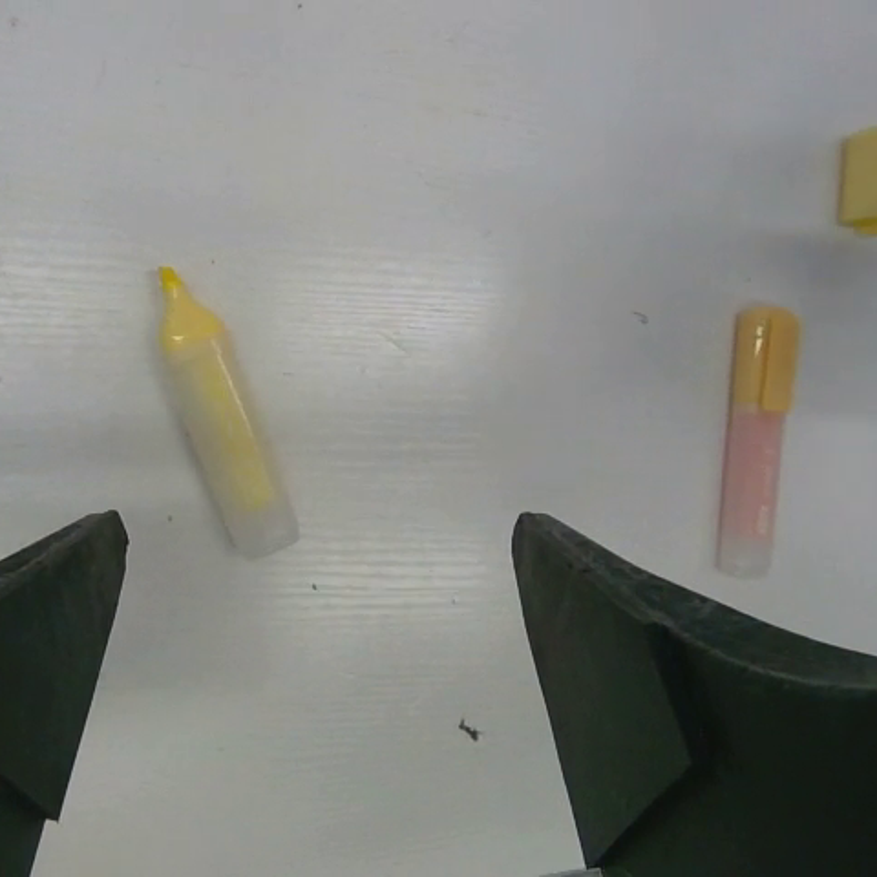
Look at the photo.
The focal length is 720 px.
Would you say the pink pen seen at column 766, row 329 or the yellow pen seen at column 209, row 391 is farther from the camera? pink pen
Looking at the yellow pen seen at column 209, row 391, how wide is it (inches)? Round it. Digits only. 1
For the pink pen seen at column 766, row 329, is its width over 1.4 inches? no
